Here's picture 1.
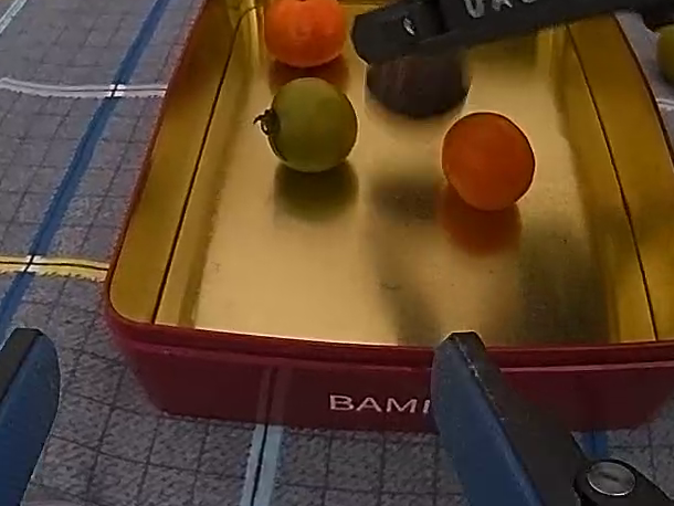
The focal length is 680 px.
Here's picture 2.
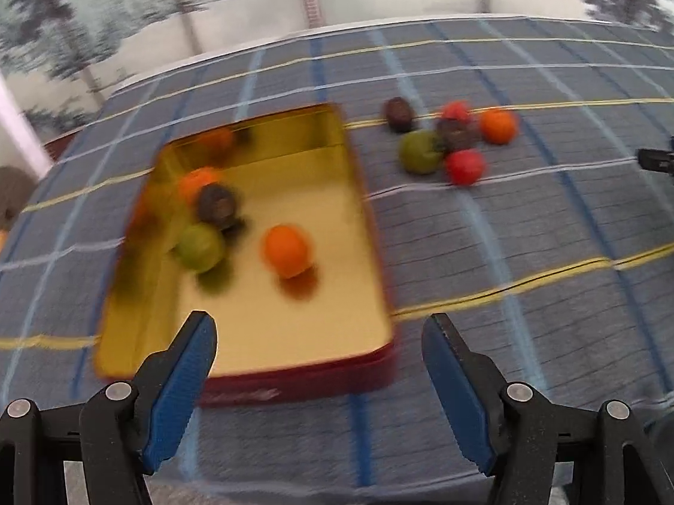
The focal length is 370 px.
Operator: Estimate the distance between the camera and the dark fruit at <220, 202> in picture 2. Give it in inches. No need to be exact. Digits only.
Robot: 11
